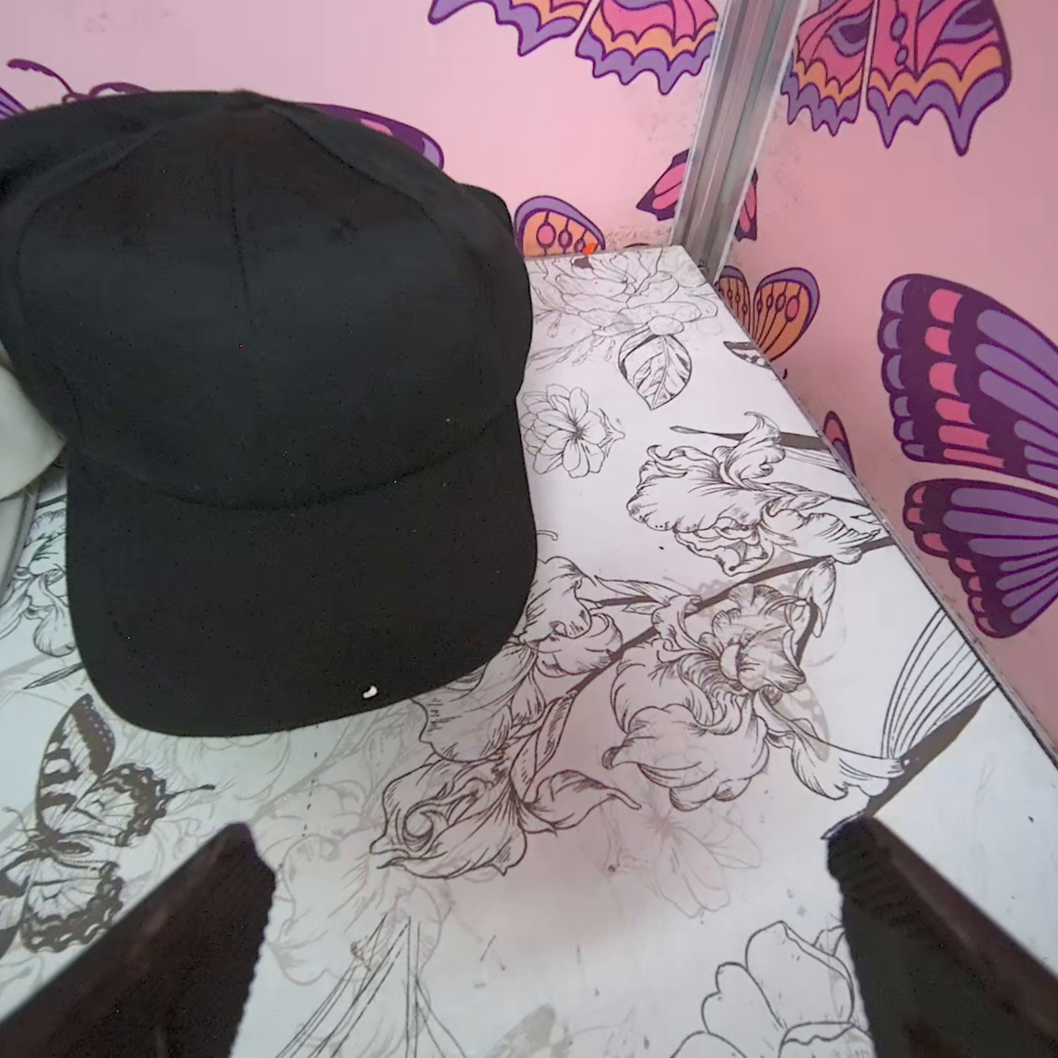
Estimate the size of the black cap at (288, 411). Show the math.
Real span ≈ 21.0 cm
Endpoints: (200, 92), (370, 707)
Span in pixels = √((370 - 200)² + (707 - 92)²) = 638 px
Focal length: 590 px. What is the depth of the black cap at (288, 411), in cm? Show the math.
Distance = focal length · real span / span in pixels = 590 · 21.0 / 638 = 19.4 cm
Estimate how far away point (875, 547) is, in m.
0.293
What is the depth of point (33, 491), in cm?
27.2
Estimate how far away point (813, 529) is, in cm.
29.8
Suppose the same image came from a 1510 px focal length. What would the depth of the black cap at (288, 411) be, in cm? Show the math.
Distance = focal length · real span / span in pixels = 1510 · 21.0 / 638 = 49.7 cm
